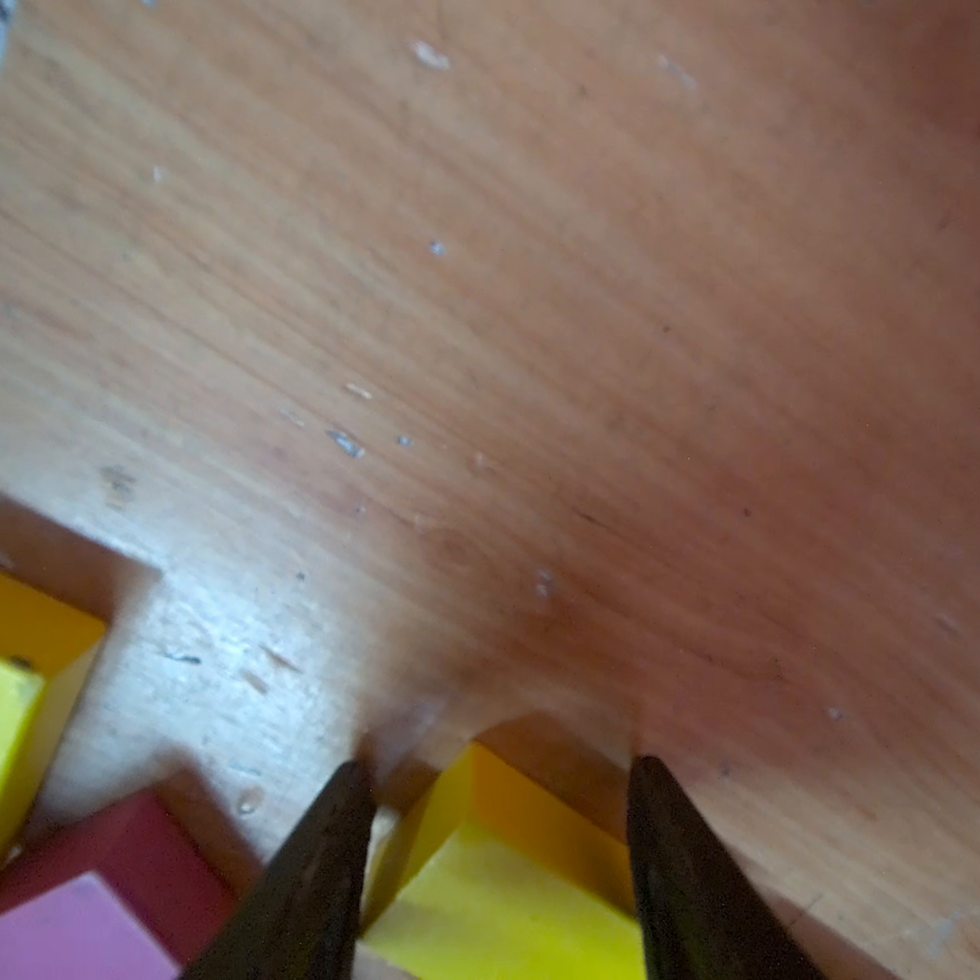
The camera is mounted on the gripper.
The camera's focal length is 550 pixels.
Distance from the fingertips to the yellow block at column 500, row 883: 1.3 centimeters.
